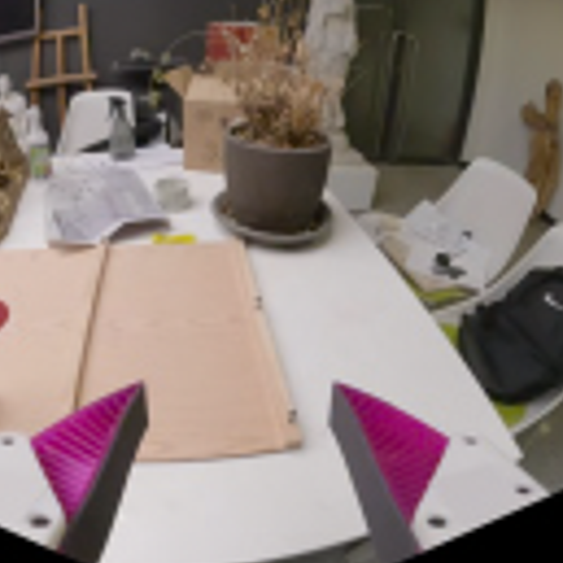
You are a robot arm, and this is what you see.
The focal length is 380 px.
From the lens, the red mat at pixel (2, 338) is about 18.7 in away.
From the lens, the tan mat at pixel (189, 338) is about 21.7 in away.
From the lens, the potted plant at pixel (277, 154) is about 26.4 in away.
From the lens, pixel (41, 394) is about 16.5 in away.
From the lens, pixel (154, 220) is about 31.7 in away.
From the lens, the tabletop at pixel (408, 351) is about 22.9 in away.
